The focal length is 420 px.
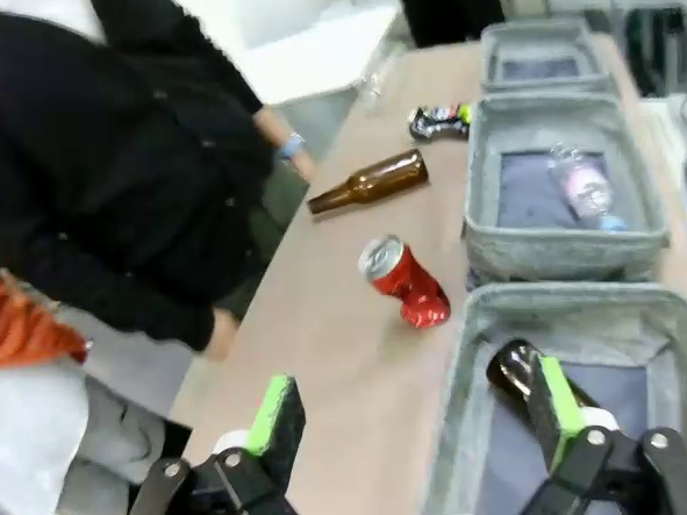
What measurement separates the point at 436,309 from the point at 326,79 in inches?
33.76

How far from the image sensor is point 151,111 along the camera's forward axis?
21.59 inches

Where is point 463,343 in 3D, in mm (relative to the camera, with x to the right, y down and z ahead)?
(107, 76, 359)

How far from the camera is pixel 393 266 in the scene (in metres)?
0.392

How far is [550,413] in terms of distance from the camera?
101 millimetres

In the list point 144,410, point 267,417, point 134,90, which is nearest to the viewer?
point 267,417

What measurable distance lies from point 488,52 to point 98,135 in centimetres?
70.3

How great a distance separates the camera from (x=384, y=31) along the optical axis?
1.213m

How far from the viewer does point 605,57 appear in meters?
0.700

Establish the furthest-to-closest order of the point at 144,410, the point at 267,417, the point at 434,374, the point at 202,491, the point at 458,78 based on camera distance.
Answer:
the point at 144,410 > the point at 458,78 > the point at 434,374 > the point at 267,417 > the point at 202,491

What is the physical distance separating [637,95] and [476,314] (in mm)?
569

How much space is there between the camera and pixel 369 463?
0.394 meters

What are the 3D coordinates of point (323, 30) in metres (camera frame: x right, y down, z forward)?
(-0.073, -0.863, 1.446)

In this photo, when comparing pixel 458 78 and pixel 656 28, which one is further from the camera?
pixel 656 28

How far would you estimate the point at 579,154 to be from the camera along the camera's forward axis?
54.0 cm

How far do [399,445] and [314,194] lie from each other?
1.520 feet

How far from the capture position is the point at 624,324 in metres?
0.344

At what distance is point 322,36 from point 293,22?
88.3 centimetres

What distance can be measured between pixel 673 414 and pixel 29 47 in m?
0.849

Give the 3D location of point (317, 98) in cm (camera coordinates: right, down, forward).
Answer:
(-6.9, -43.6, 109.7)

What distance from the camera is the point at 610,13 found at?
131.0 cm

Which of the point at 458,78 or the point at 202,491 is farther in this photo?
the point at 458,78

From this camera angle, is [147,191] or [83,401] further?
[83,401]
